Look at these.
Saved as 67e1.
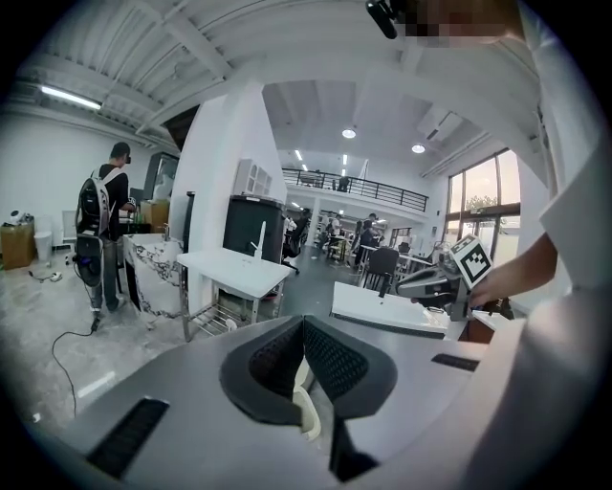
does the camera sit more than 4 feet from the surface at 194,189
yes
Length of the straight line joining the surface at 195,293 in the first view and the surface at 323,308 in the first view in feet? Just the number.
4.4
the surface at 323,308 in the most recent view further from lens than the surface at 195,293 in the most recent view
yes
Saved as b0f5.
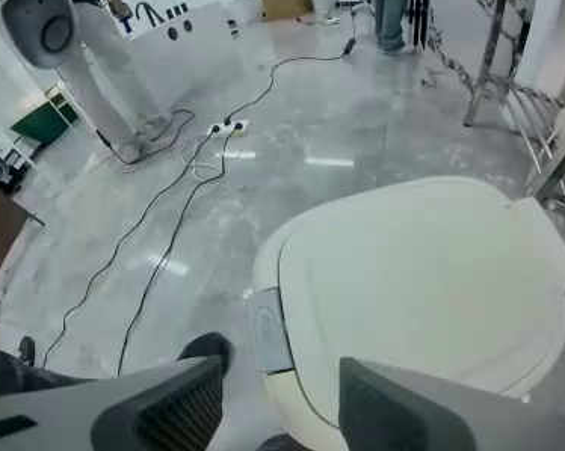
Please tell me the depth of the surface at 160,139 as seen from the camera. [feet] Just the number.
4.2
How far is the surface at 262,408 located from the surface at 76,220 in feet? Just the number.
4.4
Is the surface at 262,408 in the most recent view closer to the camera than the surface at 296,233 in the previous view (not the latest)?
yes
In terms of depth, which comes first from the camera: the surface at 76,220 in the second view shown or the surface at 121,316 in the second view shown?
surface at 121,316 in the second view shown
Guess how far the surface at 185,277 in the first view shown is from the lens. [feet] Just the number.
4.0
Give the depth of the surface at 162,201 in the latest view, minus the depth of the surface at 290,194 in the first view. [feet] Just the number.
-19.7
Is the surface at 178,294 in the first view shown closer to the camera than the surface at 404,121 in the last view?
no
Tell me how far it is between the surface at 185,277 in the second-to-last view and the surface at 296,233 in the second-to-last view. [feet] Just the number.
5.4
